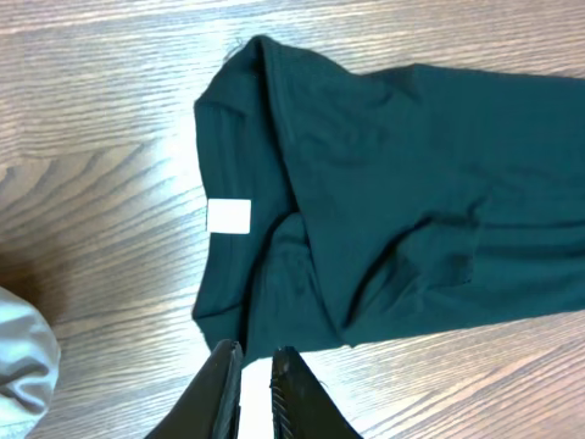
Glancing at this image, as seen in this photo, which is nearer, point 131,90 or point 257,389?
point 131,90

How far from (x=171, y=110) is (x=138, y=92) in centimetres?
2.7

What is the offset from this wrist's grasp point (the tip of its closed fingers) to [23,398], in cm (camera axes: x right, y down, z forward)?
(-14.8, 7.1, 12.3)

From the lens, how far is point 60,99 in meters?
0.27

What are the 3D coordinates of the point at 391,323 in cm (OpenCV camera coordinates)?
(8.8, 9.3, 36.2)

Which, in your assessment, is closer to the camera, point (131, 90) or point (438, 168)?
point (131, 90)

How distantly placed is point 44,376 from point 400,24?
37.7 centimetres

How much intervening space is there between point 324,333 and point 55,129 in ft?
0.88

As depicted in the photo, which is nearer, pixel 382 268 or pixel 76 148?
pixel 76 148

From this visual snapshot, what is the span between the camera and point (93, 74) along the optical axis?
0.28m

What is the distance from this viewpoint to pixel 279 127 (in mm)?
308

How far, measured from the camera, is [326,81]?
320 millimetres

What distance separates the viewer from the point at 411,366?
0.39 metres

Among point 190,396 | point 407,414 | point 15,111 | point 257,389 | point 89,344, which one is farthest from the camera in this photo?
point 407,414

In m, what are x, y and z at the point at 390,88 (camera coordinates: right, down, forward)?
(0.082, -0.111, 0.343)

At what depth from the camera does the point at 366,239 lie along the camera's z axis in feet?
1.15

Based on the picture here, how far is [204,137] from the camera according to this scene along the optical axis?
1.001 ft

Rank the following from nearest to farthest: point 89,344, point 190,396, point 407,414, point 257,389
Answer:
point 190,396 → point 89,344 → point 257,389 → point 407,414

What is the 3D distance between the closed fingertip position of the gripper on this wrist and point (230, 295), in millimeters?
235

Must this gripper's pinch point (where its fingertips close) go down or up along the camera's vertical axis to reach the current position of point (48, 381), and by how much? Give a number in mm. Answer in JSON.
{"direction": "down", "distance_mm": 65}

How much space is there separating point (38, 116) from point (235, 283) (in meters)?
0.19

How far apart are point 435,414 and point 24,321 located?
1.245 feet

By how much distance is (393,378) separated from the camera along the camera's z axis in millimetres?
387

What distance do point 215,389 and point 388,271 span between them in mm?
299

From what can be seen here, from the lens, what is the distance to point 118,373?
0.31 metres

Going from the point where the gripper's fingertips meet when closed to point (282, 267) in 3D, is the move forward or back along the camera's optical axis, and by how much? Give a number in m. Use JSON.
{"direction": "forward", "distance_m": 0.228}

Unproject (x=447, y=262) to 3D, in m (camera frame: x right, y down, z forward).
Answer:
(0.139, 0.039, 0.368)
